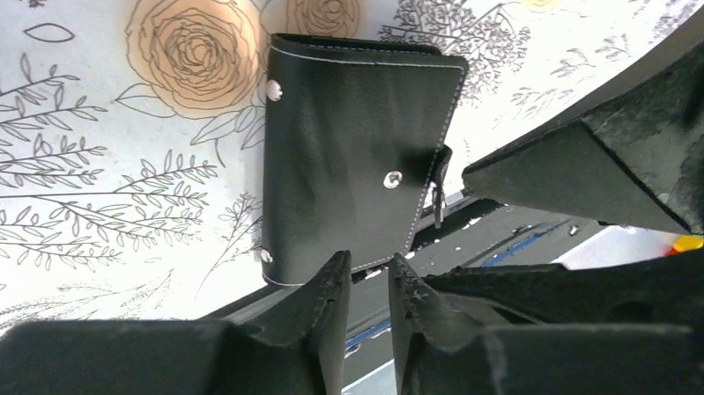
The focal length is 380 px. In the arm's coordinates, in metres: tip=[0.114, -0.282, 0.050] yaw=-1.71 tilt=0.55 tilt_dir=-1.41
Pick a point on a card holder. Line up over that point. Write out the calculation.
Card holder: at (365, 94)
Where the gripper would land: (341, 223)
Error right in the image ≈ 0.011 m
Error up in the image ≈ 0.057 m
Image right, in the arm's axes = (cos(yaw), sin(yaw)) = (cos(-1.71), sin(-1.71)) = (-0.139, -0.990)
Image up, in the arm's axes = (-sin(yaw), cos(yaw)) = (0.990, -0.139)
Move = error right × image right + error up × image up = 0.011 × (-0.139, -0.990) + 0.057 × (0.990, -0.139) = (0.055, -0.019) m
Goal = tip + move = (0.114, -0.282) + (0.055, -0.019) = (0.169, -0.301) m
Length of the move = √(0.055² + (-0.019)²) = 0.058 m
Lined up before the move (within 0.02 m)? 0.058 ≥ 0.02, so no
